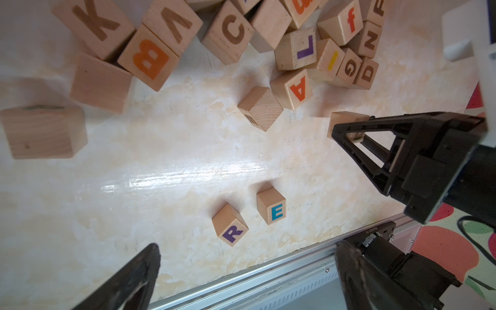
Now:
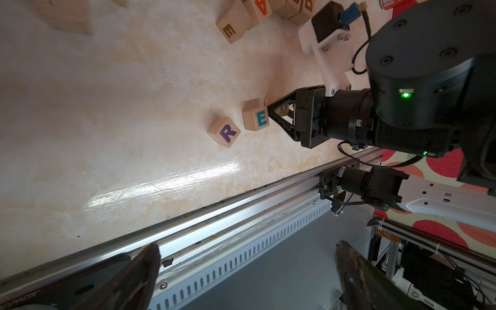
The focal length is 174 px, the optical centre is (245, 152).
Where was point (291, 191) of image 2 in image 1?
[302, 261]
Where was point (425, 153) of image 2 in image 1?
moved
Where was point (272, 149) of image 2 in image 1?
[287, 225]
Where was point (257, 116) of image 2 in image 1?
[272, 210]
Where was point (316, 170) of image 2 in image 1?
[337, 239]
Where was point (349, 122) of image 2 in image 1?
hidden
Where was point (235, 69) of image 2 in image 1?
[255, 151]
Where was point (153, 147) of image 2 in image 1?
[150, 240]
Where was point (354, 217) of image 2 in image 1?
hidden
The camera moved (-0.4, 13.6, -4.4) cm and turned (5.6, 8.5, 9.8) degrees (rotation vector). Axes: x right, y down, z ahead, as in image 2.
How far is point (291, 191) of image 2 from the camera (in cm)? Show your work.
Match in image 1: (302, 261)
Lens distortion: small, but non-square pixels can throw off triangulation
Depth ≈ 38.1 cm
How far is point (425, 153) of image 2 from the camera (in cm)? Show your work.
Match in image 1: it moved, so can't triangulate
Depth ≈ 16.0 cm
